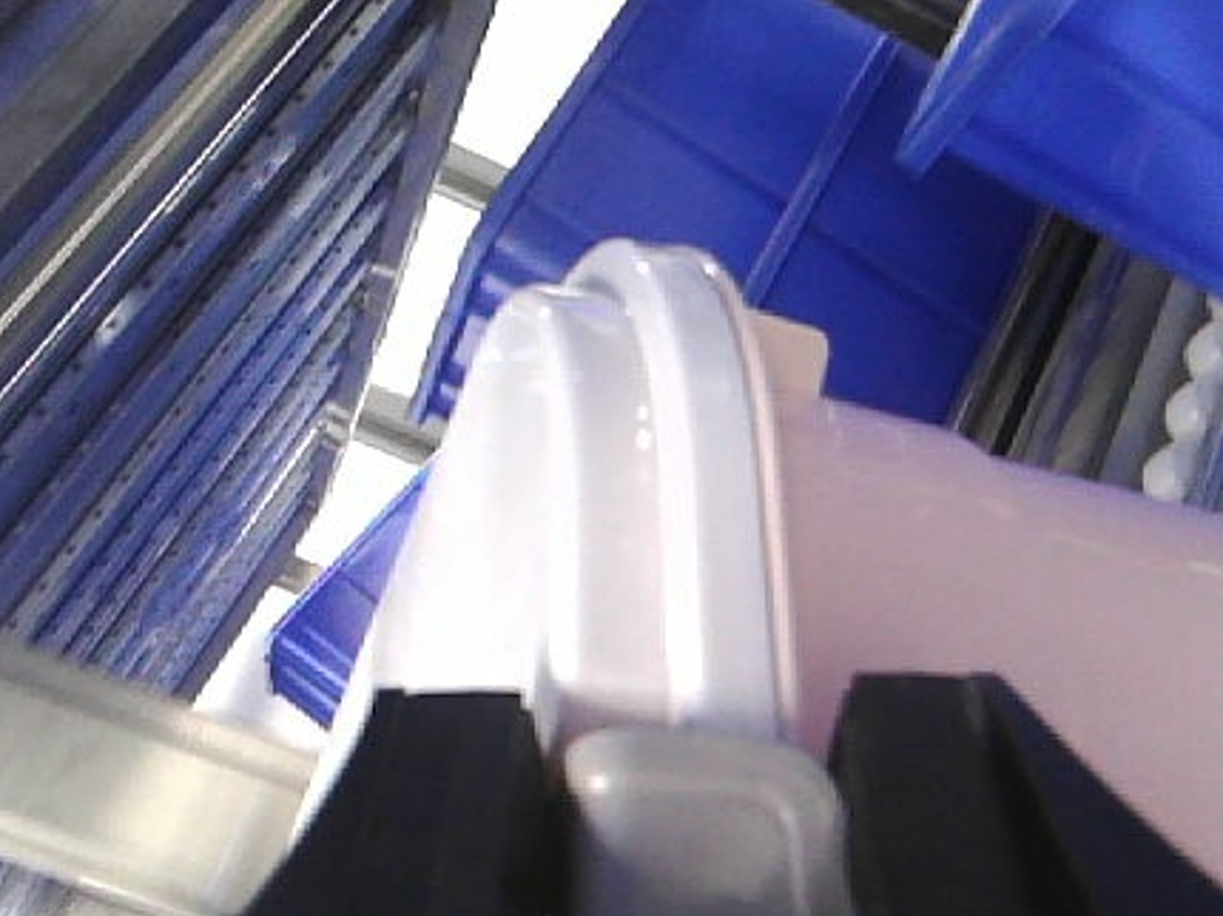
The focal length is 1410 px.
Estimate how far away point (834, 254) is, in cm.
84.9
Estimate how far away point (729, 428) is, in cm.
11.6
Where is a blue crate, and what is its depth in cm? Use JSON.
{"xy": [735, 118], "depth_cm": 86.5}
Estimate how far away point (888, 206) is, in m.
0.86
